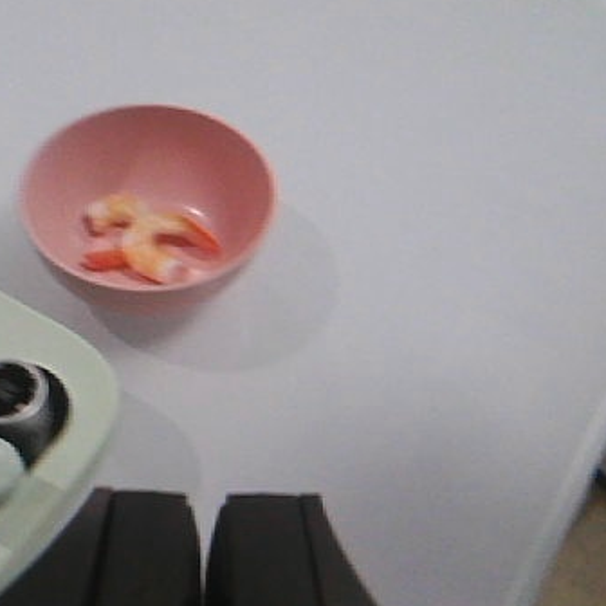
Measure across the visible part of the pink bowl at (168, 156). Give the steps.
Real size ≈ 13.2 cm
Edges: (20, 199), (275, 199)
Size in pixels = 275 - 20 = 255 px
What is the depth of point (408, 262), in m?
0.520
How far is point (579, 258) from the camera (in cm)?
52.7
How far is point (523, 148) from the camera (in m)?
0.578
